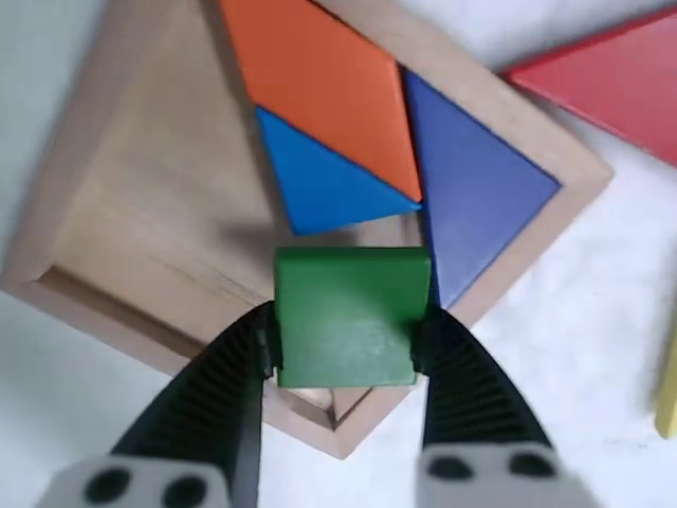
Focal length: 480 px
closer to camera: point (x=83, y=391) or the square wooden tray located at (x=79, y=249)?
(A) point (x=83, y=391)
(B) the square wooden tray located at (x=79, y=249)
(B) the square wooden tray located at (x=79, y=249)
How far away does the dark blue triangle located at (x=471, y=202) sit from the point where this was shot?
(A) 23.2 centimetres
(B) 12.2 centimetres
(B) 12.2 centimetres
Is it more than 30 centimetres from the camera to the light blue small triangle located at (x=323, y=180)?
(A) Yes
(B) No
(B) No
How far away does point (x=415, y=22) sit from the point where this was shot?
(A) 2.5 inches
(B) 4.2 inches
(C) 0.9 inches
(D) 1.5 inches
(B) 4.2 inches
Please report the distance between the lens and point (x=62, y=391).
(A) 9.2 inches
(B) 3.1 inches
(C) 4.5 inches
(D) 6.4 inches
(D) 6.4 inches
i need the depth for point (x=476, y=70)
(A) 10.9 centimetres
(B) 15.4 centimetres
(A) 10.9 centimetres
